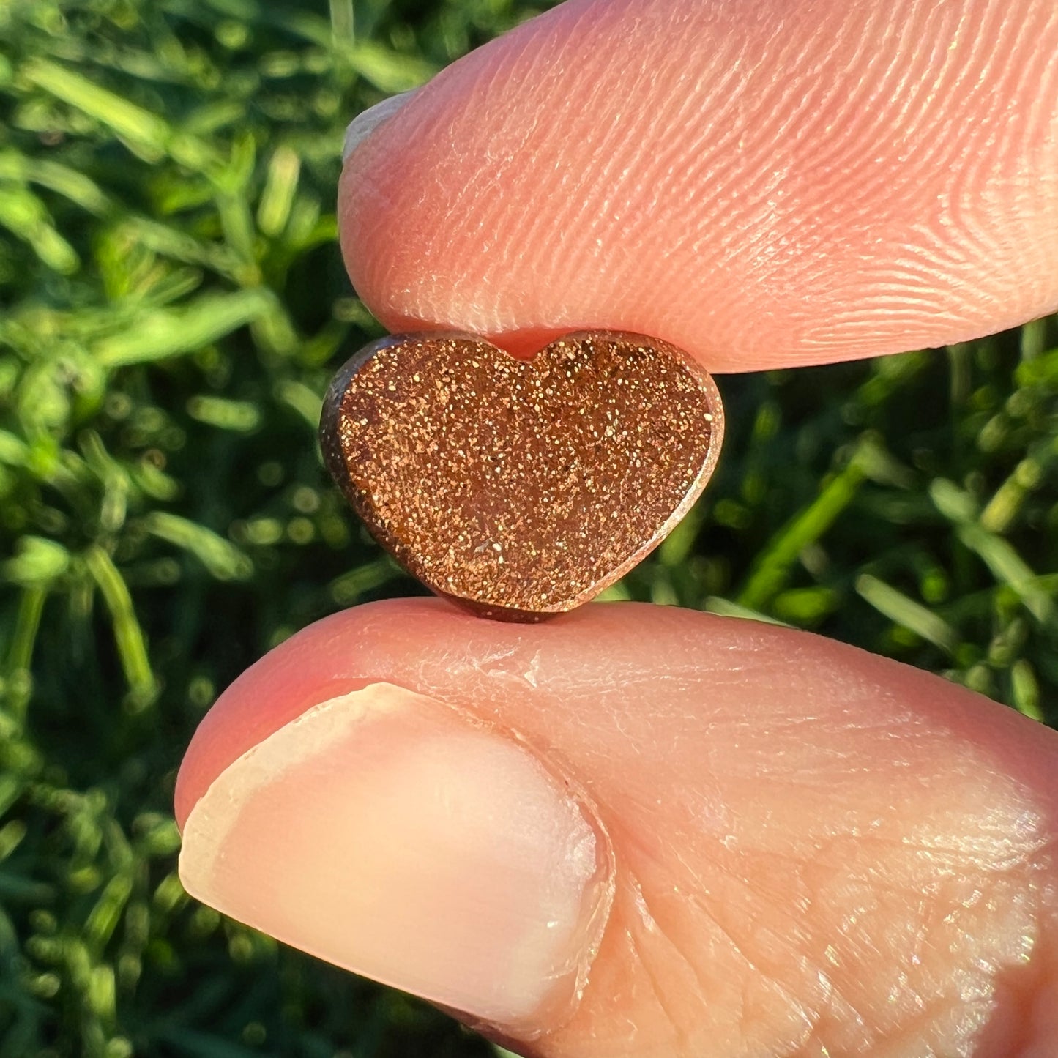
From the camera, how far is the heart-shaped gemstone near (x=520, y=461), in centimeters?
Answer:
6.4
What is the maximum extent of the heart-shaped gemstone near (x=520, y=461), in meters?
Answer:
0.014
